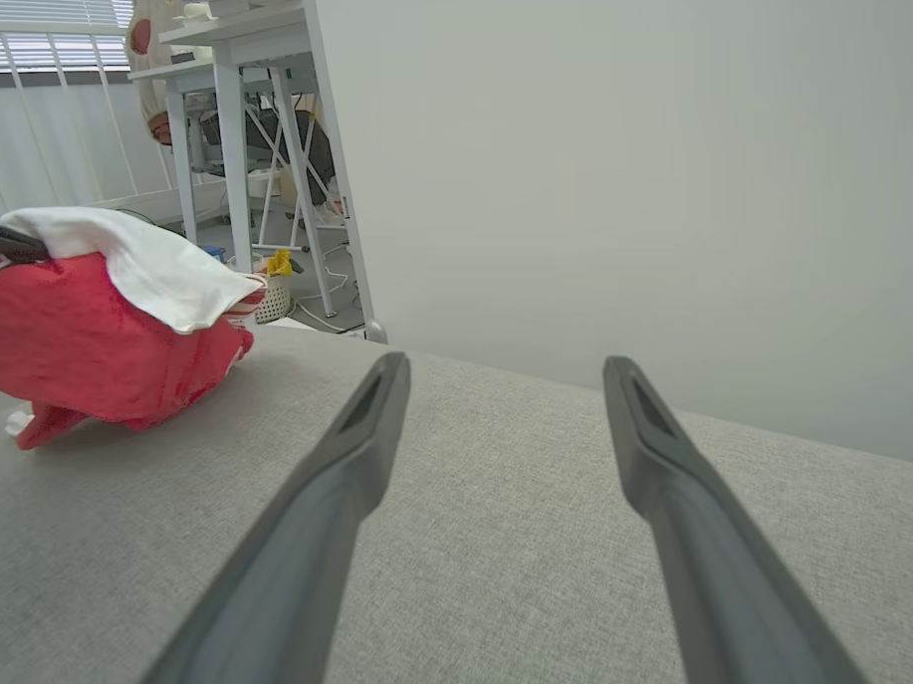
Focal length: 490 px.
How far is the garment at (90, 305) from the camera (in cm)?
28.4
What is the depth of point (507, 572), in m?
0.227
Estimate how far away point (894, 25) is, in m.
0.350
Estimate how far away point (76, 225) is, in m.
0.271
